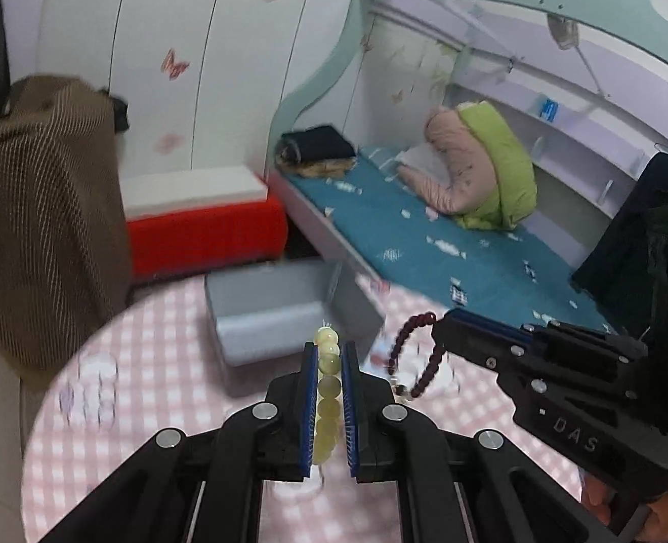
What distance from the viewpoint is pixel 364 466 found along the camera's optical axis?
64mm

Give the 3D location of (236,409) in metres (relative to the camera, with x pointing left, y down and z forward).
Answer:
(0.085, 0.120, 0.246)

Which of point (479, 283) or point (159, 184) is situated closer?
point (479, 283)

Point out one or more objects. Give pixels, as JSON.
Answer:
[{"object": "dark red bead bracelet", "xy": [414, 354]}]

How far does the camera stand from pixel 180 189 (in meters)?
1.157

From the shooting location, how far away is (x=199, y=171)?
1297 millimetres

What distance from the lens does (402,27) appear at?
1326 mm

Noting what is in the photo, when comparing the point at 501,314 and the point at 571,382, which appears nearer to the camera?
the point at 571,382

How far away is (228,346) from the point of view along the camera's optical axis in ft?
0.961

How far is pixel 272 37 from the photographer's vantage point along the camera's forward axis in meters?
1.099

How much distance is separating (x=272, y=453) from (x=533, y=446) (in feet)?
1.125

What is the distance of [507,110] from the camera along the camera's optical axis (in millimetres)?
1474

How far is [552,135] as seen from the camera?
129.1 centimetres

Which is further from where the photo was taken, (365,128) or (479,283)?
(365,128)

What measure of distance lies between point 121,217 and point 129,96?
557 millimetres

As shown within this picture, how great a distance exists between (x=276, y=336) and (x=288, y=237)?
129.1 centimetres

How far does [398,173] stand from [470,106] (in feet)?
1.761

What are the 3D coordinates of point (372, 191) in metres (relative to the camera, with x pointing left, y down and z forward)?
(-0.177, -0.368, 1.411)
